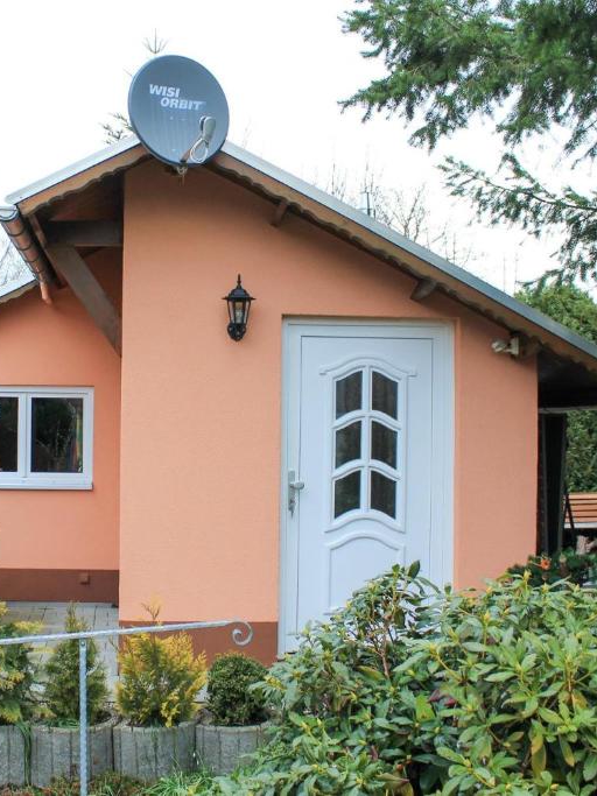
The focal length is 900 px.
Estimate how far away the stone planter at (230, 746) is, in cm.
472.3
